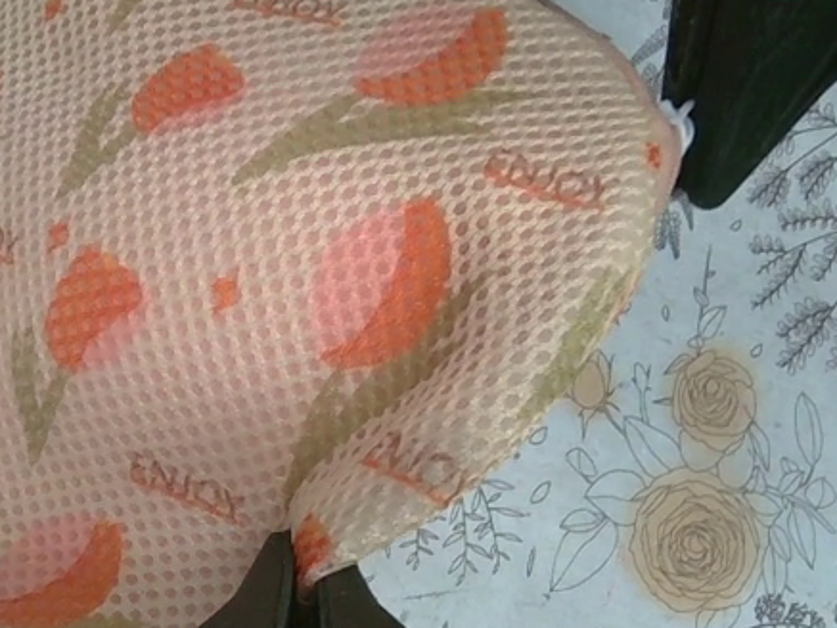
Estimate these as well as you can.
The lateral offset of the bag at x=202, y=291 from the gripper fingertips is two centimetres to the left.
